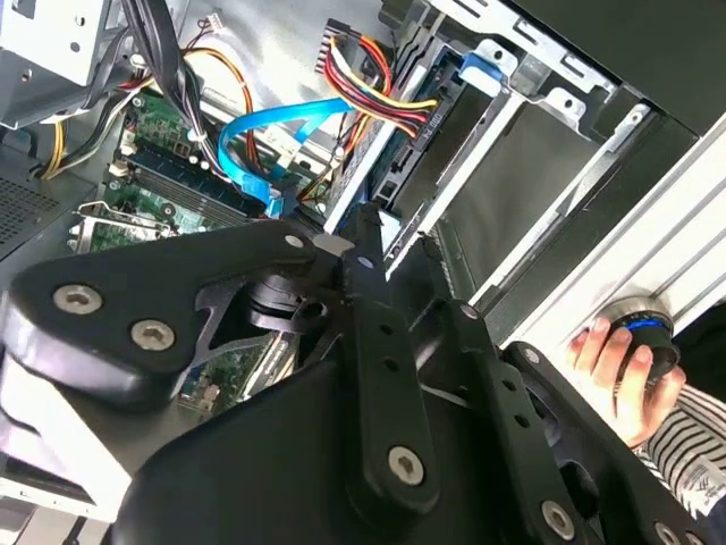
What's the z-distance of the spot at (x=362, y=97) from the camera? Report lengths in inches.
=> 7.3 in
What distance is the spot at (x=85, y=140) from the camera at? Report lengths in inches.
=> 13.2 in
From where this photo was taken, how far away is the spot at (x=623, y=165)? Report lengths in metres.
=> 0.177 m
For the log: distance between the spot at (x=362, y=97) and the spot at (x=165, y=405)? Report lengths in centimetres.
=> 15.3 cm
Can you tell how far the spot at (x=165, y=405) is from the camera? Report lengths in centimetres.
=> 6.7 cm
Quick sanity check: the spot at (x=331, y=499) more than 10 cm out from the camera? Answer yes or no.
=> No
